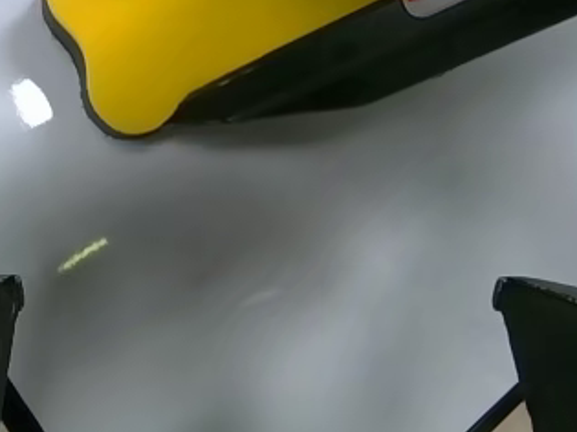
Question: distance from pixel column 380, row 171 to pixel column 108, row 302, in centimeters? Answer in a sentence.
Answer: The distance from pixel column 380, row 171 to pixel column 108, row 302 is 7 centimeters.

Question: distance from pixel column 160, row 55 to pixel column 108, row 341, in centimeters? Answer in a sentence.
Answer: The distance from pixel column 160, row 55 to pixel column 108, row 341 is 5 centimeters.

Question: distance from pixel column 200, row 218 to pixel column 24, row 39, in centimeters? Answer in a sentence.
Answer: The distance from pixel column 200, row 218 to pixel column 24, row 39 is 5 centimeters.

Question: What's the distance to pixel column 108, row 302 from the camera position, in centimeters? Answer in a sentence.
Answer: The range from the camera to pixel column 108, row 302 is 13 centimeters.

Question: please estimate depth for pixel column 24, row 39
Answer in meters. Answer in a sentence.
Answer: In camera coordinates, pixel column 24, row 39 has a depth of 0.13 meters.

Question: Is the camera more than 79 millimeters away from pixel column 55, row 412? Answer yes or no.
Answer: Yes

